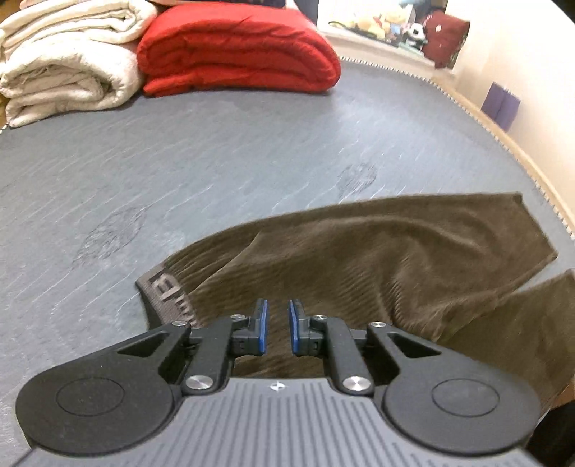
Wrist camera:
Any idea how far the point at (317, 383) is from the point at (261, 69) (millimetres)? Number only. Answer: 792
I'm checking: the point at (261, 69) further than 1500 mm from the camera? (Y/N) Answer: N
i need the depth for the point at (416, 58)
Use millimetres. Number only. Answer: 1111
The point at (457, 75) to the point at (54, 321), how far (millimetres)? Number only. Answer: 2038
Compute the depth of the point at (457, 75) in camera coordinates. Use millimetres. Number only. Answer: 1156
Give me the range from the camera to the point at (482, 345). Use millimetres. Number only. Answer: 342
